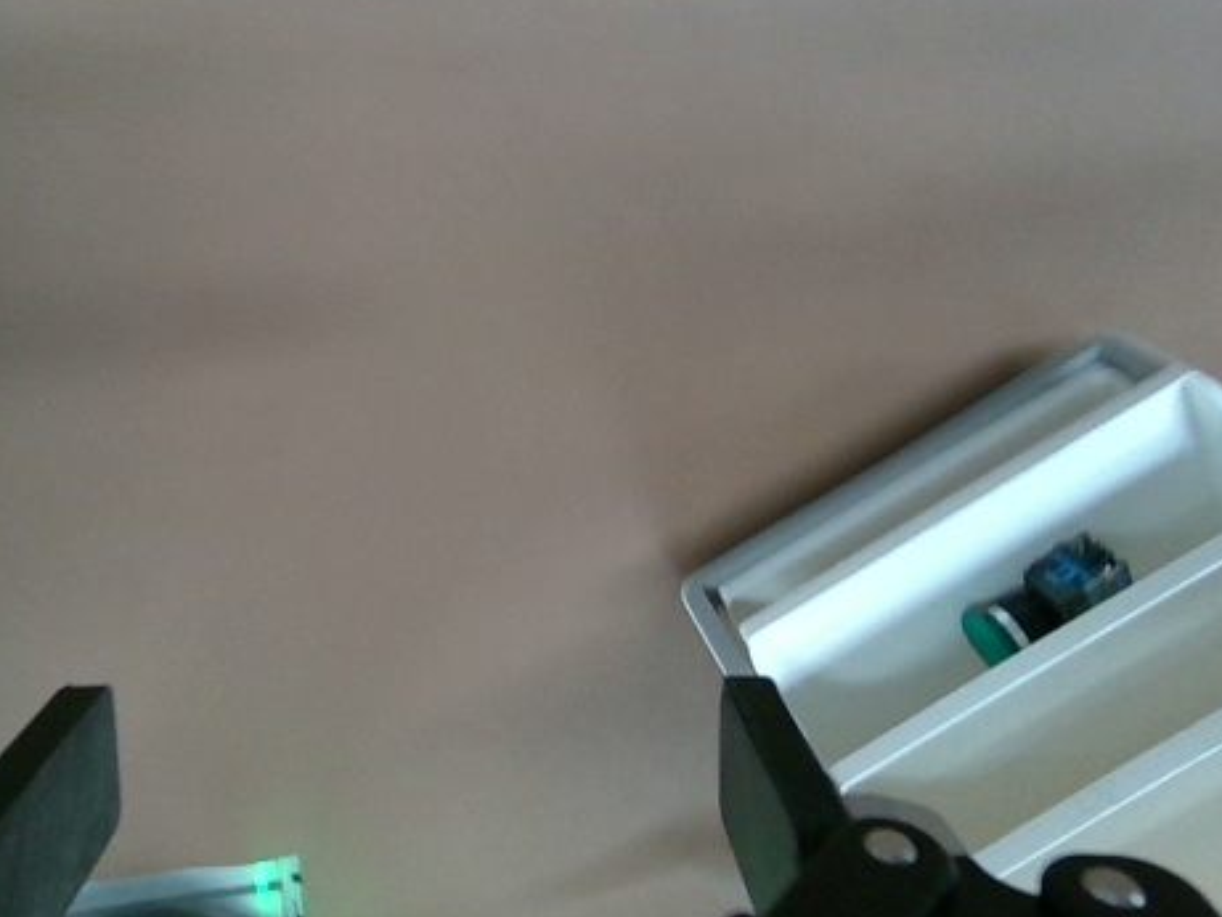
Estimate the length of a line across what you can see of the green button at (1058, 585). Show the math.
Physical span ≈ 8.0 cm
Opposite edges: (968, 641), (1111, 554)
Span in pixels = sqrt((1111 - 968)^2 + (641 - 554)^2) = 167 px
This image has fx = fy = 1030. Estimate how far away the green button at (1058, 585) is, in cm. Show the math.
Distance = focal length * physical span / span in pixels = 1030 * 8.0 / 167 = 49.3 cm
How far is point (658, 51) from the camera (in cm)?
46.9
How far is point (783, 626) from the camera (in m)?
0.492
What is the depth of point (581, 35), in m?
0.460
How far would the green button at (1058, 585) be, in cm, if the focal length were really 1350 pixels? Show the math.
Distance = focal length * physical span / span in pixels = 1350 * 8.0 / 167 = 64.7 cm
